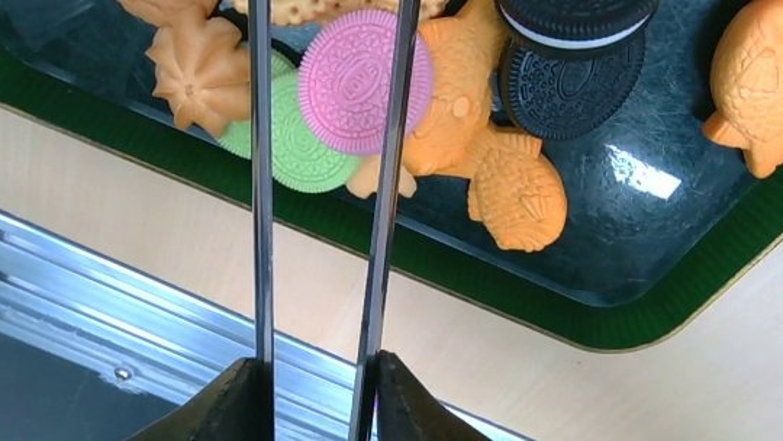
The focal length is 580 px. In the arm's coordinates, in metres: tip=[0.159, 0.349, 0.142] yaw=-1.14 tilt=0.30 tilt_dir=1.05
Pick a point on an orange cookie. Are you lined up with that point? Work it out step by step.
Orange cookie: pixel (756, 64)
Spot straight below the gripper: (366, 200)
Error right in the picture ~ 0.117 m
Error up in the picture ~ 0.056 m
Picture right, in the arm's axes = (cos(yaw), sin(yaw)) = (cos(-1.14), sin(-1.14)) = (0.418, -0.909)
Picture up, in the arm's axes = (-sin(yaw), cos(yaw)) = (0.909, 0.418)
Move = error right * picture right + error up * picture up = 0.117 * (0.418, -0.909) + 0.056 * (0.909, 0.418) = (0.100, -0.083) m
Goal = tip + move = (0.159, 0.349) + (0.100, -0.083) = (0.259, 0.266) m
Length of the move = sqrt(0.100**2 + (-0.083)**2) = 0.130 m
Lined up (within 0.02 m)? 0.130 >= 0.02, so no
